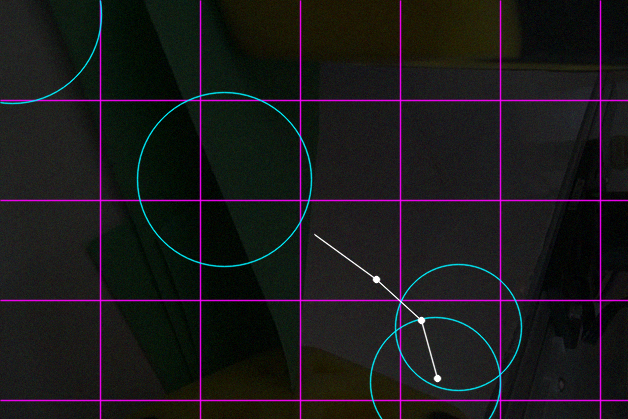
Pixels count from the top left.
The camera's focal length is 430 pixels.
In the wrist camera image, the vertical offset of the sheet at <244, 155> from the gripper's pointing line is 5.0 cm up.
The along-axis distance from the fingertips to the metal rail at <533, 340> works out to 13.0 cm.
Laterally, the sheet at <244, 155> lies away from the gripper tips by 0.8 cm left.
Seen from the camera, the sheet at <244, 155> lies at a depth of 6.9 cm.
